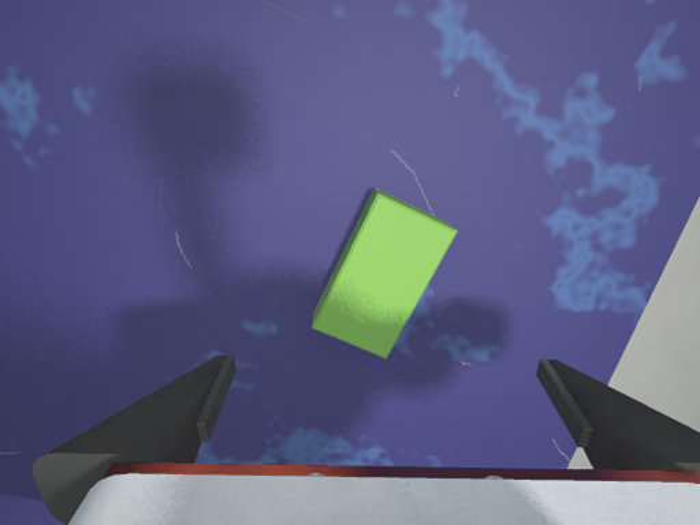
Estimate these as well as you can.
Range to the block seen at [382, 274]?
Options: 18.3cm | 12.4cm | 26.9cm
Answer:
18.3cm
What's the distance from my viewpoint to point [71, 423]?
Options: 35.7cm | 22.6cm
Answer:
22.6cm
what is the distance from camera to point [536, 290] minus the distance to point [550, 522]
Options: 20.1cm | 13.5cm
Answer:
13.5cm
How far into the scene is point [205, 156], counting from the camera?
Options: 9.5cm | 26.0cm | 13.3cm | 18.6cm
Answer:
18.6cm
